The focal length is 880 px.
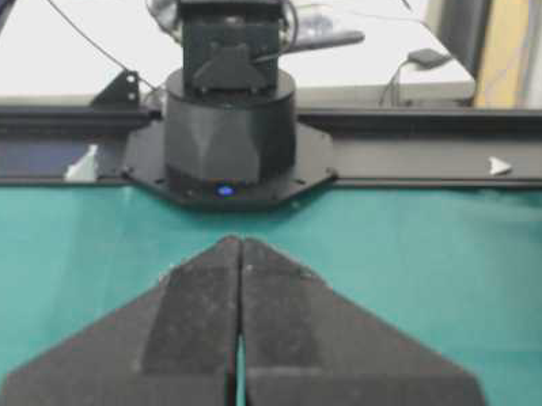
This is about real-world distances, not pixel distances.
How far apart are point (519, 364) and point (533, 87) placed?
5.947ft

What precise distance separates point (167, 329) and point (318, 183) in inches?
28.09

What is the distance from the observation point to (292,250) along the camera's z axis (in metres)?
0.740

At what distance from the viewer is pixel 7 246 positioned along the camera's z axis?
722mm

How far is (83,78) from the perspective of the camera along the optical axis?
1.087 meters

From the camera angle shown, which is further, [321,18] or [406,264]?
[321,18]

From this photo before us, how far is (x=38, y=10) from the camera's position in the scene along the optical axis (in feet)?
4.383

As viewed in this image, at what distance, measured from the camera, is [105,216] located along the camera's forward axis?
77.3 centimetres

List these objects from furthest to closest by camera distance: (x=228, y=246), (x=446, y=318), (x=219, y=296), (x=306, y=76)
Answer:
(x=306, y=76), (x=446, y=318), (x=228, y=246), (x=219, y=296)

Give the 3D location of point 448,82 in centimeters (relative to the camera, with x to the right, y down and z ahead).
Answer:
(22.3, -15.1, 112.2)

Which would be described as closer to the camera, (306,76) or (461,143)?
(461,143)

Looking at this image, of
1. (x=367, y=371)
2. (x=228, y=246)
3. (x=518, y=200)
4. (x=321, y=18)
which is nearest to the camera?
(x=367, y=371)

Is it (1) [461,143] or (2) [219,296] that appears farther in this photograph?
(1) [461,143]

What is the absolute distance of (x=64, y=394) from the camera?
0.089 m

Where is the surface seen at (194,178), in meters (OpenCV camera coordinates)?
(-0.069, -0.022, 0.799)

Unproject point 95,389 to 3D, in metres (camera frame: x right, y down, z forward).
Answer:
(-0.018, 0.019, 0.090)

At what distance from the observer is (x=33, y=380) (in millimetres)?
91

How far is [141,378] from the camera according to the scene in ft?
0.307

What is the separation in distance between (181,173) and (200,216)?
0.174 ft

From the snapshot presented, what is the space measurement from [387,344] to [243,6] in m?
0.653

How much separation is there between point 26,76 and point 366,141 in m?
0.436

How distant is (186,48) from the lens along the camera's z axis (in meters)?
0.746

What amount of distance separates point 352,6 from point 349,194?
0.655 metres
